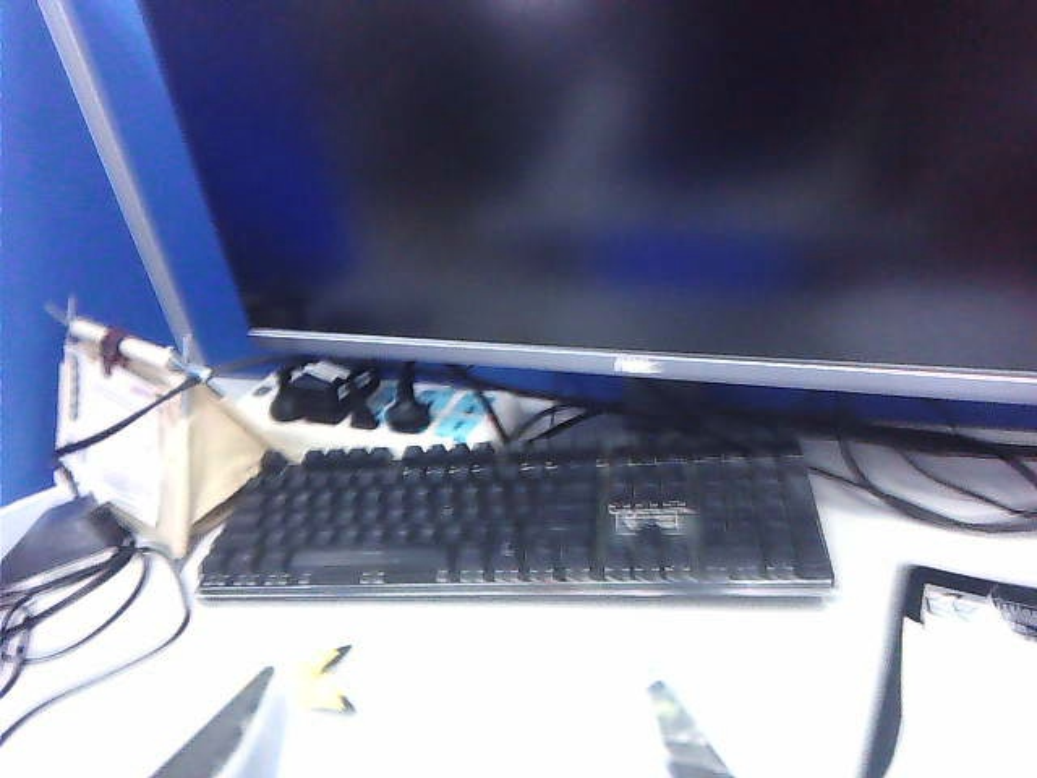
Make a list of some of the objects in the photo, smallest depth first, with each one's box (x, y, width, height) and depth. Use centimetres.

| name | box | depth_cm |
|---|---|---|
| black monitor | [143, 0, 894, 402] | 37.7 |
| black keyboard | [199, 439, 634, 159] | 50.9 |
| black cable | [702, 402, 335, 57] | 56.7 |
| black power plug | [386, 361, 45, 73] | 62.5 |
| white power strip | [237, 374, 290, 86] | 63.8 |
| black cable | [421, 365, 204, 48] | 65.5 |

